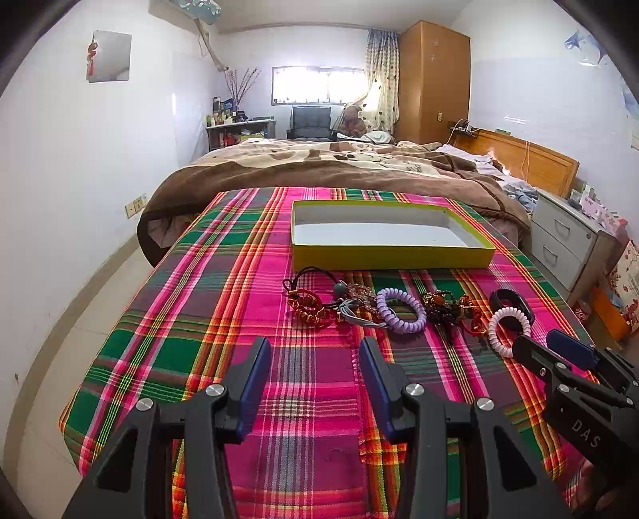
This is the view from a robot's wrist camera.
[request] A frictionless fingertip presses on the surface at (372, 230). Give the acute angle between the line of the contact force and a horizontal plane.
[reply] about 89°
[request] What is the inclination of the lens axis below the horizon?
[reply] about 33°
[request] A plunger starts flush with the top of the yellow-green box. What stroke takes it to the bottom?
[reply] about 3.2 centimetres
